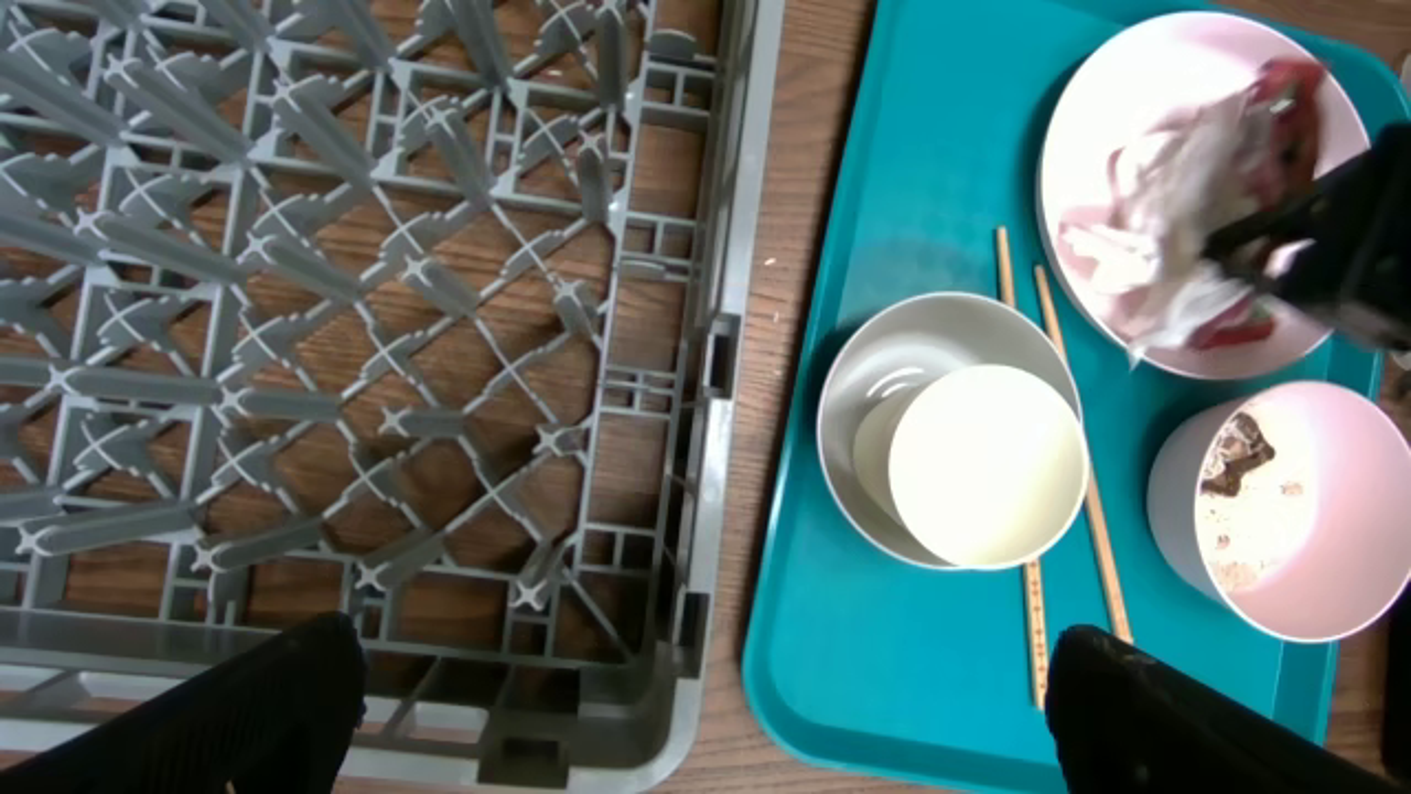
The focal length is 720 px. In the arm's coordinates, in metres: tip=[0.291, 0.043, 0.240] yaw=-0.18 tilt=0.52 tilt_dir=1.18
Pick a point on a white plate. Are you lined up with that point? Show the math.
White plate: pixel (1182, 58)
Spot straight below the gripper: (641, 501)
Error right in the picture ~ 0.275 m
Error up in the picture ~ 0.227 m
Picture right, in the arm's axes = (cos(yaw), sin(yaw)) = (cos(-0.18), sin(-0.18)) = (0.984, -0.179)
Picture up, in the arm's axes = (-sin(yaw), cos(yaw)) = (0.179, 0.984)
Move = error right * picture right + error up * picture up = 0.275 * (0.984, -0.179) + 0.227 * (0.179, 0.984) = (0.311, 0.174) m
New position = tip + move = (0.291, 0.043) + (0.311, 0.174) = (0.602, 0.217) m
Distance to move = sqrt(0.311**2 + 0.174**2) = 0.356 m
Lined up (within 0.02 m)? 0.356 >= 0.02, so no
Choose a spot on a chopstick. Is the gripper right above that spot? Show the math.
Chopstick: pixel (1041, 276)
Spot straight below the gripper: (641, 501)
Error right in the picture ~ 0.199 m
Error up in the picture ~ 0.111 m
Picture right, in the arm's axes = (cos(yaw), sin(yaw)) = (cos(-0.18), sin(-0.18)) = (0.984, -0.179)
Picture up, in the arm's axes = (-sin(yaw), cos(yaw)) = (0.179, 0.984)
Move = error right * picture right + error up * picture up = 0.199 * (0.984, -0.179) + 0.111 * (0.179, 0.984) = (0.216, 0.074) m
New position = tip + move = (0.291, 0.043) + (0.216, 0.074) = (0.507, 0.117) m
Distance to move = sqrt(0.216**2 + 0.074**2) = 0.228 m
Lined up (within 0.02 m)? 0.228 >= 0.02, so no
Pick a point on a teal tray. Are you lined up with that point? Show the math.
Teal tray: pixel (885, 649)
Spot straight below the gripper: (641, 501)
Error right in the picture ~ 0.119 m
Error up in the picture ~ -0.073 m
Picture right, in the arm's axes = (cos(yaw), sin(yaw)) = (cos(-0.18), sin(-0.18)) = (0.984, -0.179)
Picture up, in the arm's axes = (-sin(yaw), cos(yaw)) = (0.179, 0.984)
Move = error right * picture right + error up * picture up = 0.119 * (0.984, -0.179) + (-0.073) * (0.179, 0.984) = (0.104, -0.093) m
New position = tip + move = (0.291, 0.043) + (0.104, -0.093) = (0.395, -0.050) m
Distance to move = sqrt(0.104**2 + (-0.093)**2) = 0.140 m
Lined up (within 0.02 m)? 0.140 >= 0.02, so no
